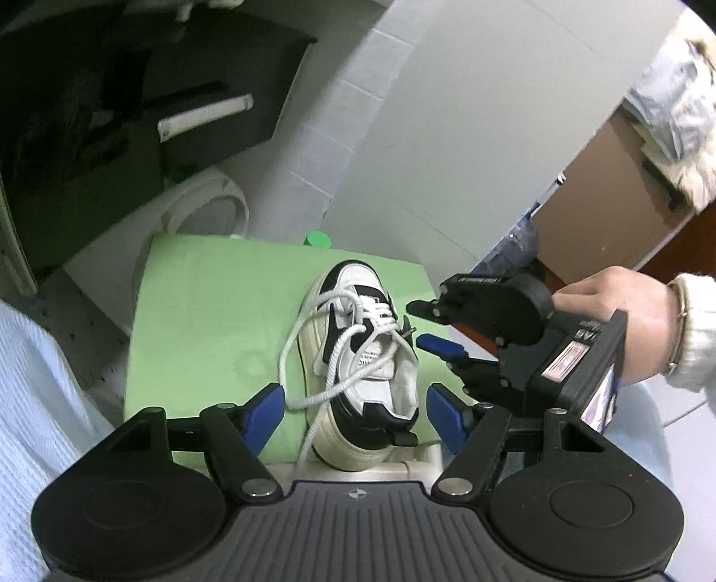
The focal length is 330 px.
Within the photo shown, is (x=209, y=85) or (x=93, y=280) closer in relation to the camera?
(x=209, y=85)

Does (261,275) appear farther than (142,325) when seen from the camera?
Yes

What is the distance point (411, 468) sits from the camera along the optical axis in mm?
384

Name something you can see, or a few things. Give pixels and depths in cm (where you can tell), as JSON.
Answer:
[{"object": "white cord lace", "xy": [309, 354]}, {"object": "green mat", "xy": [202, 314], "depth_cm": 36.4}, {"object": "green cap", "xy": [318, 238]}]

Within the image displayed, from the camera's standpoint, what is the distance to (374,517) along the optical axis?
0.052 meters

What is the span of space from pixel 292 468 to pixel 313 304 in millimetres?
188

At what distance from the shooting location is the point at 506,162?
1.397 ft

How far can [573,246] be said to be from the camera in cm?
164.1

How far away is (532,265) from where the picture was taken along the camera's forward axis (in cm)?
141.1

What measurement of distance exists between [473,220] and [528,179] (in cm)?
11.7

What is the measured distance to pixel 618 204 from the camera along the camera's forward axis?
1.351 meters

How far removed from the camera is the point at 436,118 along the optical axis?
423mm

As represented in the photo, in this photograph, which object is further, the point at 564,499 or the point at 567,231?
the point at 567,231

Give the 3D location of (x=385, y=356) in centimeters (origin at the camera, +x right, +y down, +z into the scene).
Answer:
(2.6, 4.3, 32.9)

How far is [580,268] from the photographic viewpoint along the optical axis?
1.700m

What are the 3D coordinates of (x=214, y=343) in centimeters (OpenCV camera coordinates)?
(-16.4, 3.4, 35.2)

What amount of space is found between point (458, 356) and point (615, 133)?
5.817ft

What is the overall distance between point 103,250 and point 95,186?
0.826 ft
